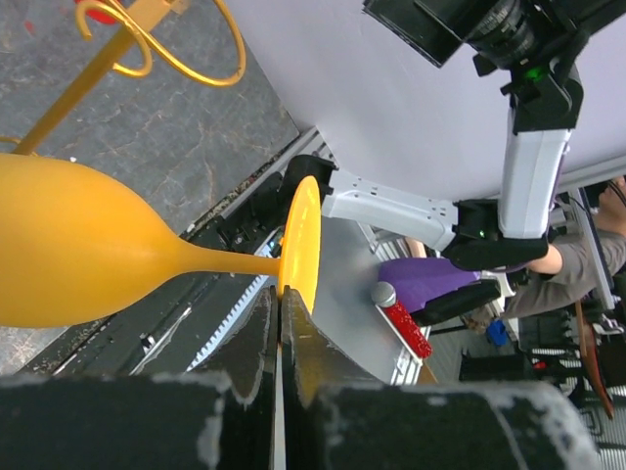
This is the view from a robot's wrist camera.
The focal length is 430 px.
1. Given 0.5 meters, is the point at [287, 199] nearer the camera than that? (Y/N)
N
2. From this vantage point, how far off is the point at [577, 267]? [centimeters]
It's 129.9 centimeters away.
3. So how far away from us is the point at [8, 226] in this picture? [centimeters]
Looks like 15.3 centimeters.
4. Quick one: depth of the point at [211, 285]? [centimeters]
Its depth is about 59.2 centimeters.
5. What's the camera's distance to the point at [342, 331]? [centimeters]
Roughly 80.7 centimeters.
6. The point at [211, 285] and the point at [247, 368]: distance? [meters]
About 0.535 meters apart.
